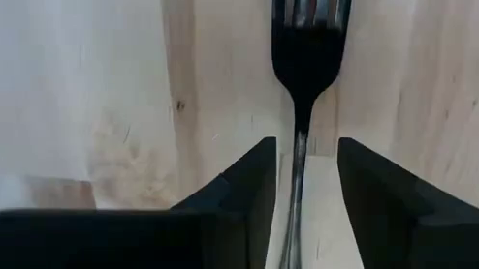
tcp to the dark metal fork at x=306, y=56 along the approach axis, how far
Roughly 1.1 cm.
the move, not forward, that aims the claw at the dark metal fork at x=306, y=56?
Roughly 0.1 cm to the left and 3.2 cm up.
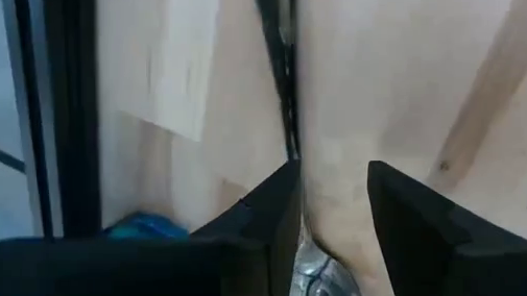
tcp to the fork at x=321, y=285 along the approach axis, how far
Roughly 1.3 cm.
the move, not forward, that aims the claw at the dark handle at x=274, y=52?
Roughly 2.1 cm to the left and 3.7 cm up.
